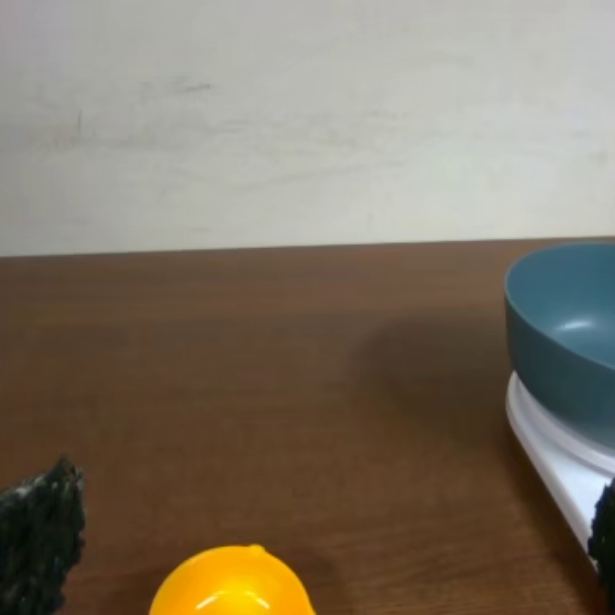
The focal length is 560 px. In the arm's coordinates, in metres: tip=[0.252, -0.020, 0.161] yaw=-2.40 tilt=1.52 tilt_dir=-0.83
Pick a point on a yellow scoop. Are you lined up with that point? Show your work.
Yellow scoop: pixel (234, 581)
Going straight down, the gripper lands: below the picture
Error right in the picture ≈ -0.048 m
Error up in the picture ≈ 0.086 m
Picture right, in the arm's axes = (cos(yaw), sin(yaw)) = (cos(-2.40), sin(-2.40)) = (-0.737, -0.675)
Picture up, in the arm's axes = (-sin(yaw), cos(yaw)) = (0.675, -0.737)
Move = error right × picture right + error up × picture up = -0.048 × (-0.737, -0.675) + 0.086 × (0.675, -0.737) = (0.093, -0.031) m
Target = tip + move = (0.252, -0.020) + (0.093, -0.031) = (0.345, -0.051) m
Distance to move = √(0.093² + (-0.031)²) = 0.098 m
Lined up (within 0.02 m)? 0.098 ≥ 0.02, so no
